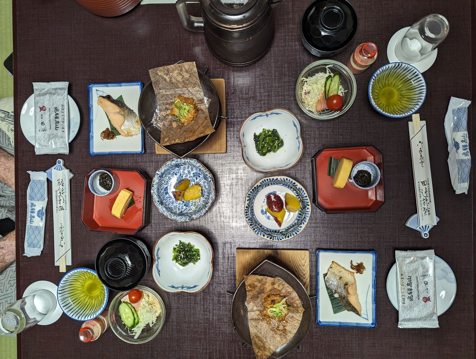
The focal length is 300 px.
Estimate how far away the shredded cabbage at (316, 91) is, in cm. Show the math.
Edges: (304, 107), (339, 81)
Physical span ≈ 8.9 cm
Apparent span = √((339 − 304)² + (107 − 81)²) = 44 px
Distance = focal length × physical span ÷ apparent span = 300 × 8.9 ÷ 44 = 60.7 cm
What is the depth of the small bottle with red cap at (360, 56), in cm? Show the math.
Edges: (374, 43), (350, 70)
Physical span ≈ 6.8 cm
Apparent span = √((374 − 350)² + (70 − 43)²) = 36 px
Distance = focal length × physical span ÷ apparent span = 300 × 6.8 ÷ 36 = 56.7 cm
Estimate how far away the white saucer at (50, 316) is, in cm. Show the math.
Edges: (34, 281), (56, 320)
Physical span ≈ 9.7 cm
Apparent span = √((56 − 34)² + (320 − 281)²) = 45 px
Distance = focal length × physical span ÷ apparent span = 300 × 9.7 ÷ 45 = 64.7 cm
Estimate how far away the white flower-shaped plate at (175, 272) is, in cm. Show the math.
Edges: (188, 231), (188, 292)
Physical span ≈ 12.8 cm
Apparent span = 292 − 231 = 61 px
Distance = focal length × physical span ÷ apparent span = 300 × 12.8 ÷ 61 = 63.0 cm
